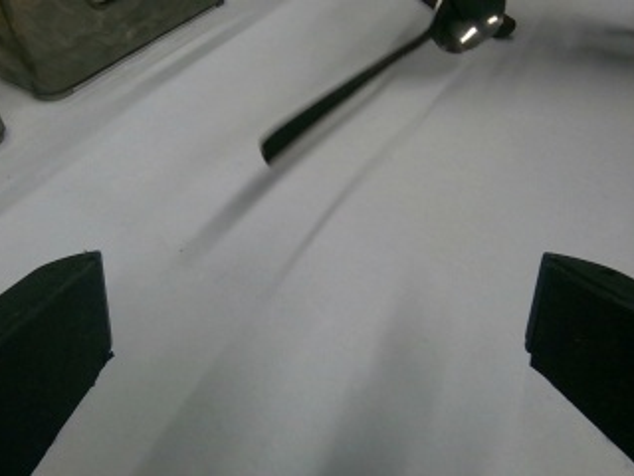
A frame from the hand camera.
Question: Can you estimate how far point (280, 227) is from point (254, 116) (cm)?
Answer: Straight line: 7.1 cm.

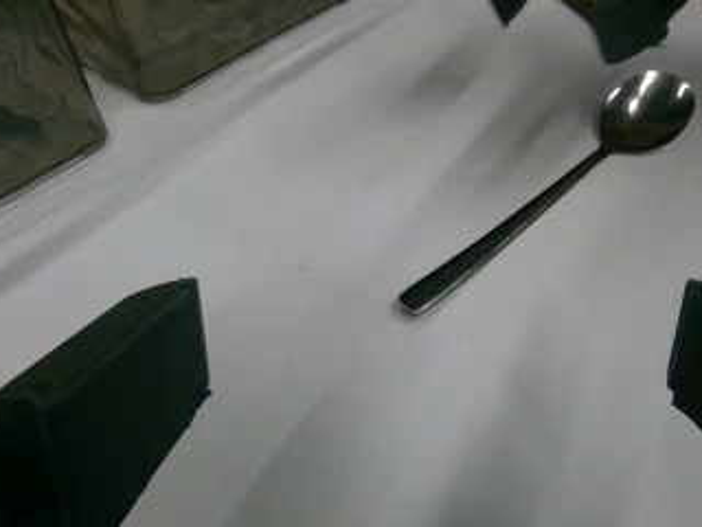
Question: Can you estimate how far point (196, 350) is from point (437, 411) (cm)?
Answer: Straight line: 7.3 cm.

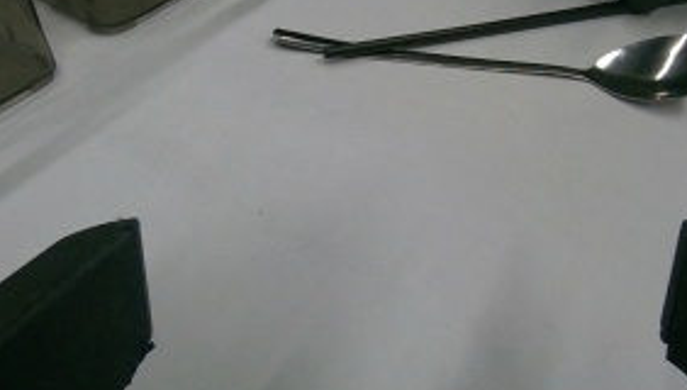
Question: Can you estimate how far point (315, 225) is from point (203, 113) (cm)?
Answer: Straight line: 6.3 cm.

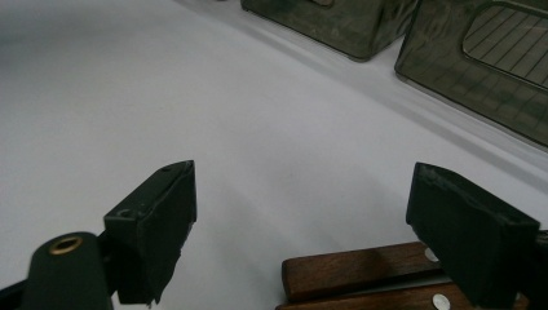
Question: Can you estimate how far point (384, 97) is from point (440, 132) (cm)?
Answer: Straight line: 4.1 cm.

